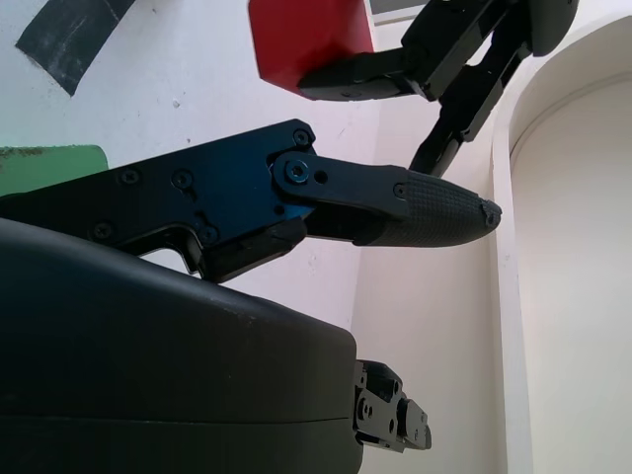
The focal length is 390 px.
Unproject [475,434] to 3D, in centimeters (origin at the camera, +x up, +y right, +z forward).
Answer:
(-30.0, 23.1, 58.9)

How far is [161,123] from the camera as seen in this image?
24.8cm

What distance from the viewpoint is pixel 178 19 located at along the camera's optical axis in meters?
0.261

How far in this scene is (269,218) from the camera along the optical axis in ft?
0.279

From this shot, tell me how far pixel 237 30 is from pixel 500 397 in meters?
0.574

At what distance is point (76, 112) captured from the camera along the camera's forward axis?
0.635ft

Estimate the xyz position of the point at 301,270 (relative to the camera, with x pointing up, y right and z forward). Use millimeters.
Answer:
(-39, -28, 473)

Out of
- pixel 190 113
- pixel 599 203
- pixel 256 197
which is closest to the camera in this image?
pixel 256 197

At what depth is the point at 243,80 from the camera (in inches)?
13.38

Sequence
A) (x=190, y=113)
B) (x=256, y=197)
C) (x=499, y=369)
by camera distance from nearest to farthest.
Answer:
1. (x=256, y=197)
2. (x=190, y=113)
3. (x=499, y=369)

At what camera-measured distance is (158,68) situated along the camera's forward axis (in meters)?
0.244

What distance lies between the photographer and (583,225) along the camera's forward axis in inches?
28.79

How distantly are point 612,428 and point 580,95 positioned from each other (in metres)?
0.695

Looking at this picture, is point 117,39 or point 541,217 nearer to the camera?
point 117,39

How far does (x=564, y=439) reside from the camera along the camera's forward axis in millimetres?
585

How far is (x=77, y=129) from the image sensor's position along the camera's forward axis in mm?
194

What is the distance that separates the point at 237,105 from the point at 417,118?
24.13 inches

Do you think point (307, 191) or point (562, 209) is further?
point (562, 209)

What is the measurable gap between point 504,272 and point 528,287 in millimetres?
135

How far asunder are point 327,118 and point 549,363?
53.3cm

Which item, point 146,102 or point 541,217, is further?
point 541,217

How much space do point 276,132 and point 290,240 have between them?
26mm

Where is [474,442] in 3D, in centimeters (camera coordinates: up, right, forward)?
(-31.1, 22.8, 58.5)
